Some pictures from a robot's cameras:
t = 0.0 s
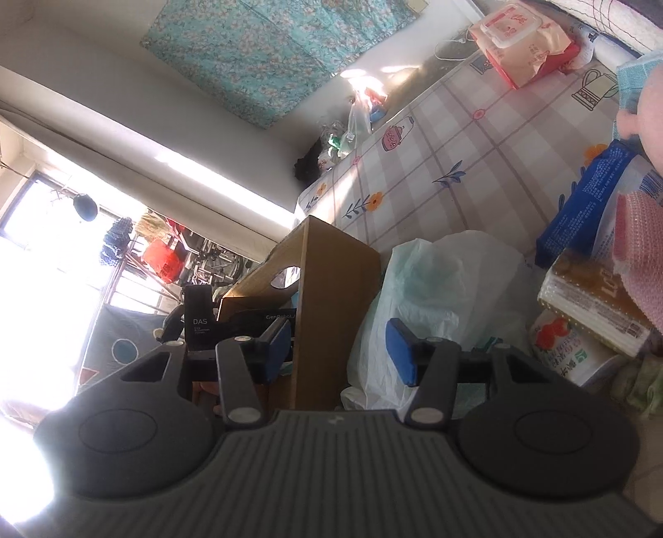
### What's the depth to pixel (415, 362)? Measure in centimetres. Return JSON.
{"estimate_cm": 9.0}

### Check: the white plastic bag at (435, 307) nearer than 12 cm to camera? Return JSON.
{"estimate": false}

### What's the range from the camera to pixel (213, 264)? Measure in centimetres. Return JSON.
{"estimate_cm": 233.4}

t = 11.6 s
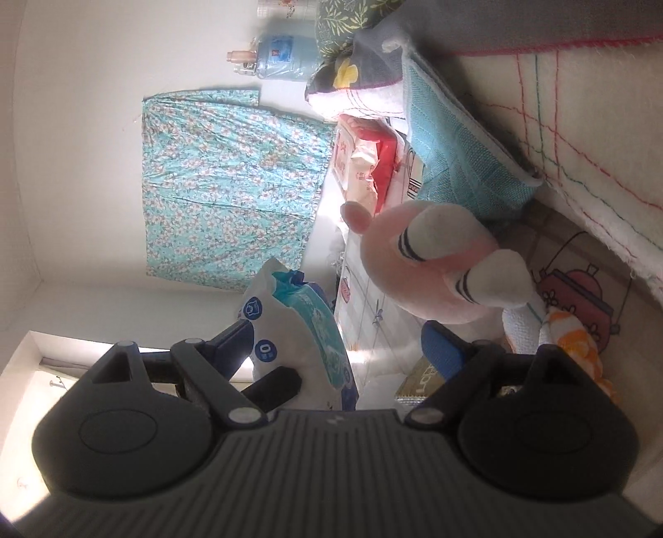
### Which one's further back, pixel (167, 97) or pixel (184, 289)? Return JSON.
{"estimate": "pixel (184, 289)"}

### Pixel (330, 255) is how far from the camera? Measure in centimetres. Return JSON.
{"estimate_cm": 221.5}

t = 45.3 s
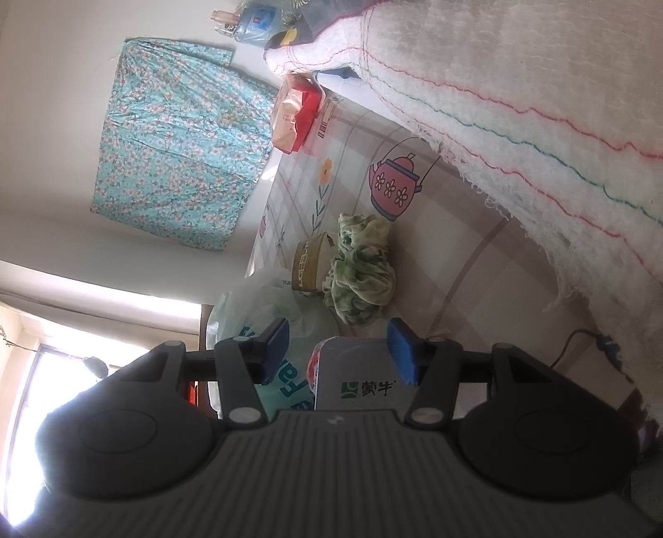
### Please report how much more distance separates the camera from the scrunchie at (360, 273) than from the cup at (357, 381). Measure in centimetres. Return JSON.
{"estimate_cm": 7.2}

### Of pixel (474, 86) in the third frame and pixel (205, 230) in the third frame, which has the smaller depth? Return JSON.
{"estimate": "pixel (474, 86) in the third frame"}

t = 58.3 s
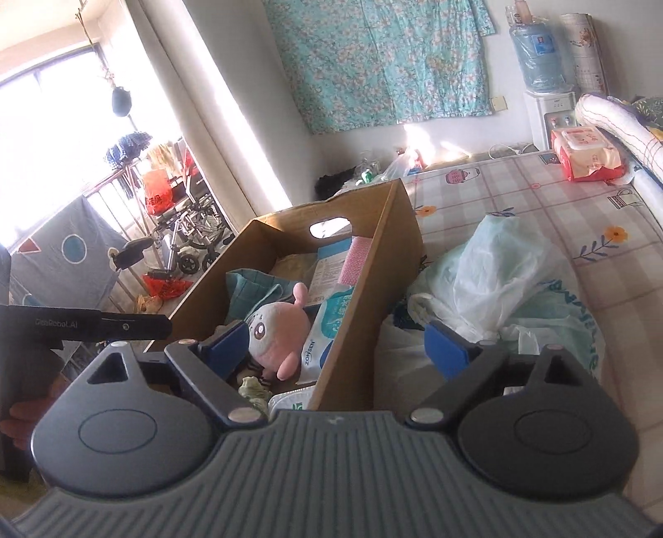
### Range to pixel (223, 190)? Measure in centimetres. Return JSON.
{"estimate_cm": 197.3}

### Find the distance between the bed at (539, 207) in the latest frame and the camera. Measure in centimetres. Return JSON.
{"estimate_cm": 46.2}

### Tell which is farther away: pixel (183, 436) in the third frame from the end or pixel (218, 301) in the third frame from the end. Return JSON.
{"estimate": "pixel (218, 301) in the third frame from the end"}

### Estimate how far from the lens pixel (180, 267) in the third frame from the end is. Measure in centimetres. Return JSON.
{"estimate_cm": 218.0}

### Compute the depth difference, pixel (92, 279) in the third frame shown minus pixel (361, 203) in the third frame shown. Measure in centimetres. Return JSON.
{"estimate_cm": 139.4}

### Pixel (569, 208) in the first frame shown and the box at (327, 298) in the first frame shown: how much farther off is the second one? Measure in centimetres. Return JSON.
{"estimate_cm": 13.2}

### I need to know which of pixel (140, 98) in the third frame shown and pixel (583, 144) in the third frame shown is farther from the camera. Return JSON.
{"estimate": "pixel (140, 98) in the third frame shown"}

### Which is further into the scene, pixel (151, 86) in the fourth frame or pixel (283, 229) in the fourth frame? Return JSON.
{"estimate": "pixel (151, 86) in the fourth frame"}

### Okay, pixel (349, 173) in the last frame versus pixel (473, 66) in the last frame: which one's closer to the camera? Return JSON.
{"estimate": "pixel (473, 66) in the last frame"}

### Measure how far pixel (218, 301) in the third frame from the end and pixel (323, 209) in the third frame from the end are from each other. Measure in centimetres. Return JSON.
{"estimate_cm": 111.5}

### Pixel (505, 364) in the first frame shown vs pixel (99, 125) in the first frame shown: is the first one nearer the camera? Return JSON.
{"estimate": true}

